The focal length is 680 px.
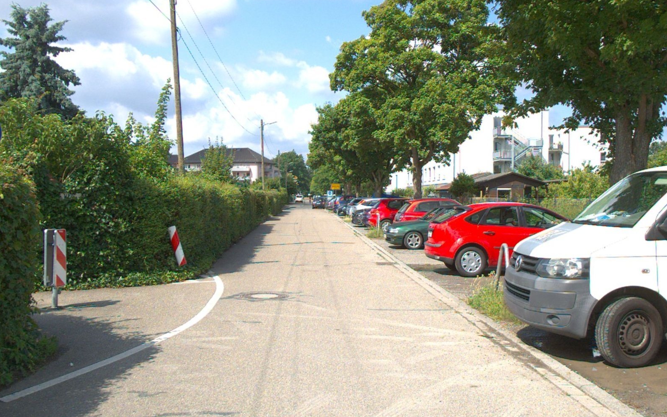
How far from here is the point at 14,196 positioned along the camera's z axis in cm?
562

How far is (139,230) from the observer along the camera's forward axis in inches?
485

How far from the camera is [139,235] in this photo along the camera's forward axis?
40.7 feet

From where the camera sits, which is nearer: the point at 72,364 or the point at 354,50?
the point at 72,364

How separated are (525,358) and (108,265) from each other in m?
7.67

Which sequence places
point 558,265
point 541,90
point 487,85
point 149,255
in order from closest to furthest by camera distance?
point 558,265 → point 541,90 → point 149,255 → point 487,85

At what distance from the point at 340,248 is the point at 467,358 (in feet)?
47.3

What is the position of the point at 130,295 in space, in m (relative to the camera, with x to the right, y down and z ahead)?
(-3.21, 1.30, 10.71)

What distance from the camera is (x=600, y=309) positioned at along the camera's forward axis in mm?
6809

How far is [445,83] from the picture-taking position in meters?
28.3

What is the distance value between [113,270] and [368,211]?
70.9 ft

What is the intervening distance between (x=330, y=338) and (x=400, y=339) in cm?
78

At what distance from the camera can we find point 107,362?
6353 millimetres

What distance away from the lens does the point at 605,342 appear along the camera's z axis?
647cm

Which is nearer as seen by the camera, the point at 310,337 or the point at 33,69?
the point at 310,337

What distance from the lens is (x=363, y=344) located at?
24.1ft

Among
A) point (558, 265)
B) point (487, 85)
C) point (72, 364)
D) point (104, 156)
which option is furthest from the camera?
point (487, 85)

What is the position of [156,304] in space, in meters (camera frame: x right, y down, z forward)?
(-2.53, 1.32, 9.74)

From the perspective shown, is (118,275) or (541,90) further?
(118,275)

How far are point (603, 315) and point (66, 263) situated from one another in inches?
275

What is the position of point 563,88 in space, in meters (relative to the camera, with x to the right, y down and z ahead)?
(3.04, -1.52, 9.05)

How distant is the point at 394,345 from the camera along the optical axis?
7.28m

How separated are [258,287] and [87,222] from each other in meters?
3.11
